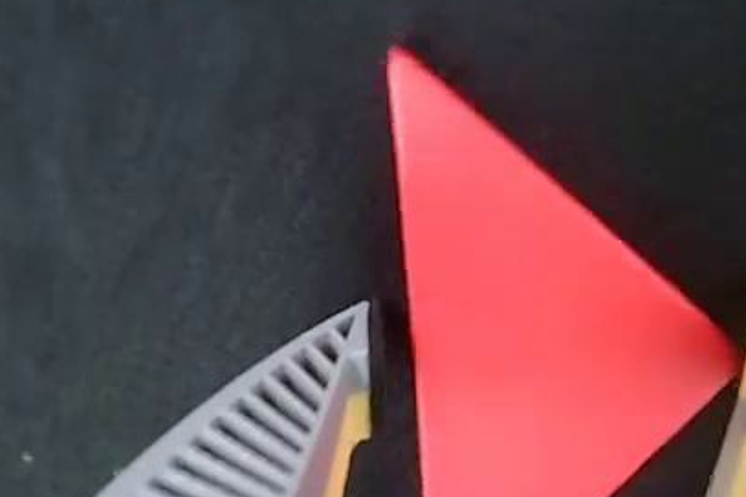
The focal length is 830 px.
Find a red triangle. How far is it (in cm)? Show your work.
Position in the image: (561, 358)
Opposite edges: (415, 348), (711, 326)
Apparent size = √((711 - 415)² + (348 - 326)²) = 297 px
Physical size ≈ 4.3 cm
Distance from the camera = focal length × physical size / apparent size = 830 × 4.3 / 297 = 12.0 cm
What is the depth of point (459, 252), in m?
0.116
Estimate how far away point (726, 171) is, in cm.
11.8
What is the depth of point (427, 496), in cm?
12.7
